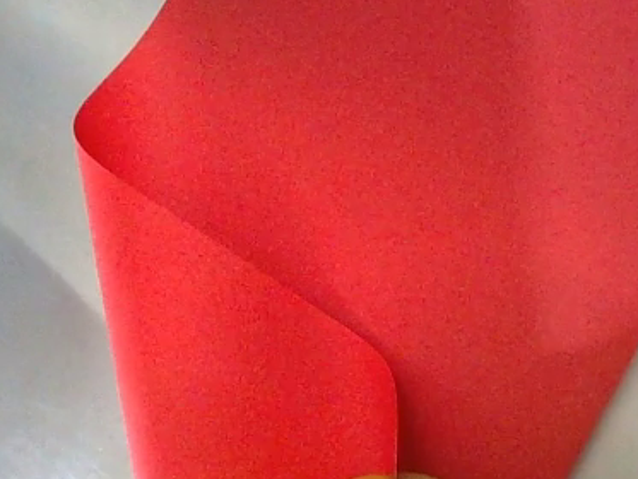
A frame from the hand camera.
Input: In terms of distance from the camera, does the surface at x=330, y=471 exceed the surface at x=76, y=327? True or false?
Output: False
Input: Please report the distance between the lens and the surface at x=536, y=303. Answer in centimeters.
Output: 8.4 cm
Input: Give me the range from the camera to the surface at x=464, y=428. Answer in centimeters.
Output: 8.8 cm
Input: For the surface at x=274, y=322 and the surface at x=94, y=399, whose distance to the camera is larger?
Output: The surface at x=94, y=399
